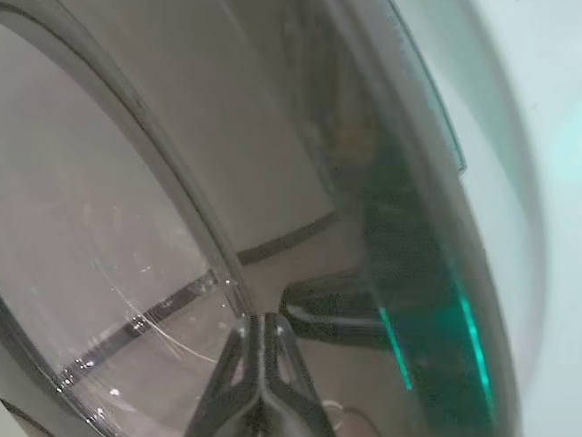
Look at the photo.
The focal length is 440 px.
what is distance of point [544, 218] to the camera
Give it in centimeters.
17.3 cm

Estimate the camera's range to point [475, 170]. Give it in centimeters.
18.6 cm

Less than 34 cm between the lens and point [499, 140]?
Yes

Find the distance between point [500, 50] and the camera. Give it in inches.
6.3 in

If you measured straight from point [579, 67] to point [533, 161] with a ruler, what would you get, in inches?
1.3 in

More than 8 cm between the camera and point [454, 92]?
Yes

